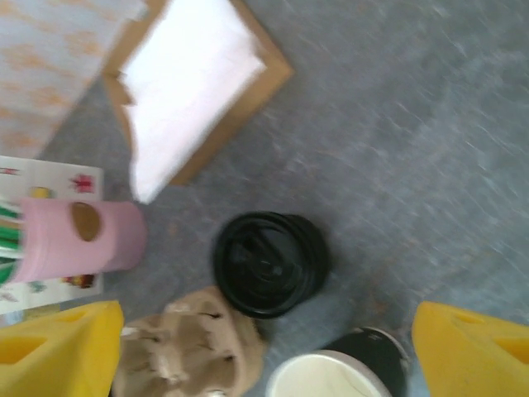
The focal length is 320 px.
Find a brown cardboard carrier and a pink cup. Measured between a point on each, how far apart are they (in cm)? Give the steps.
Brown cardboard carrier: at (278, 72), depth ≈ 34.1 cm
Pink cup: at (55, 251), depth ≈ 37.7 cm
Offset in the image plane ≈ 32.6 cm
Depth offset = 37.7 - 34.1 = 3.6 cm
Straight-line distance = sqrt(offset in the image plane^2 + depth offset^2) = sqrt(32.6^2 + 3.6^2) = 32.8 cm
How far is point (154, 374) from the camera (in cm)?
41.2
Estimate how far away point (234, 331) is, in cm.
29.7
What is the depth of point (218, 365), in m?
0.354
